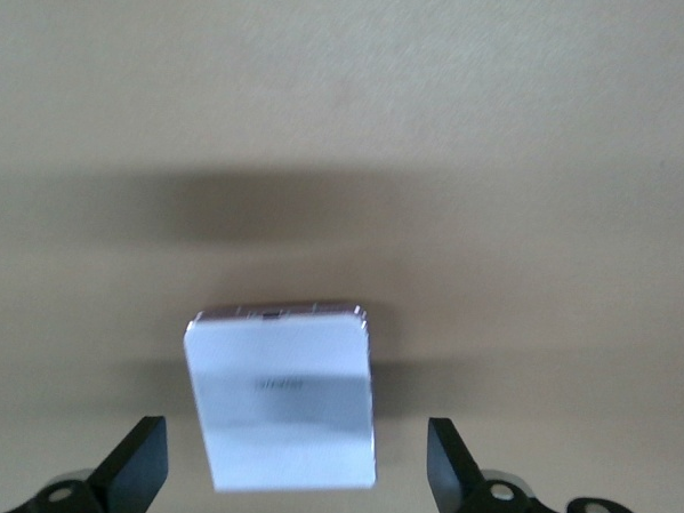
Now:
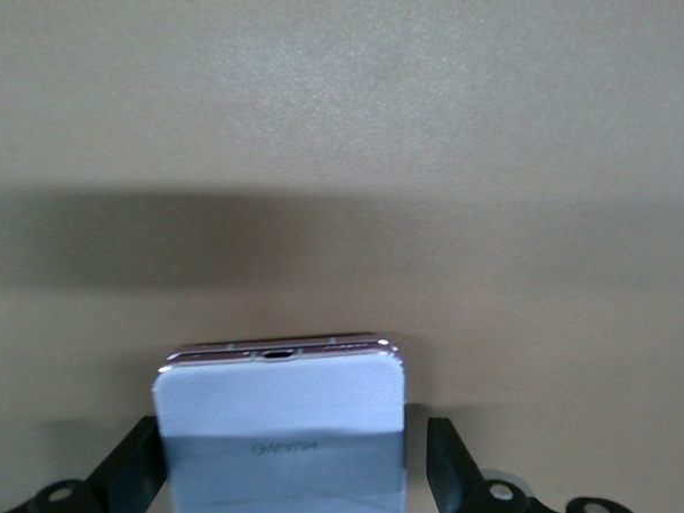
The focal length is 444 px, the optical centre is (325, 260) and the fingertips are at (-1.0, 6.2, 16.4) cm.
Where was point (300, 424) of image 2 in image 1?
[289, 367]
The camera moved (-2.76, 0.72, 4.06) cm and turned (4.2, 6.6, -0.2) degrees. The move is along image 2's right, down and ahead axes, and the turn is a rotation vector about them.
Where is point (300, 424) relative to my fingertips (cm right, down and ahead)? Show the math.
In image 1: (289, 367)
Lens distortion: small
With the camera's turn undone = (289, 367) rotated by (-4.2, -6.6, 0.2) degrees = (235, 404)
Shift in x = 235 - 300 = -65 px
Pixels from centre = 235 - 325 = -90 px
Depth = (focal length × move right - pixels from centre × move ahead) / shift = (444 × (-2.76) - (-90) × 4.06) / (-65) = (-1225.44 - (-365.4)) / (-65) = -860.04 / (-65) = 13.2 cm
Right of the camera = (x - centre x) × depth / focal length = (300 - 325) × 13.2 / 444 = -0.7 cm
Down from the camera = (y - centre y) × depth / focal length = (424 - 260) × 13.2 / 444 = 4.9 cm
Offset = (right, down, depth) - fingertips = (-0.7, 4.9, 13.2) - (-1.0, 6.2, 16.4) = (0.3, -1.3, -3.2) cm
If I closed now, would that point be between the fingertips? maybe
